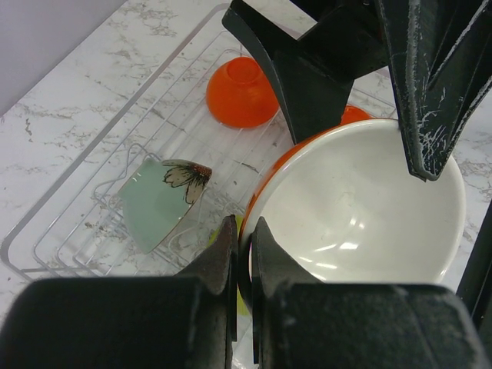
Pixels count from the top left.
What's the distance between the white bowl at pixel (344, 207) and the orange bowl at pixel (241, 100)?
About 0.275 m.
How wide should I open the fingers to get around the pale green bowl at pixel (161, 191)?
Best guess: 0.098 m.
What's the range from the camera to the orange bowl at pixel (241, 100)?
The orange bowl at pixel (241, 100) sits about 0.406 m away.
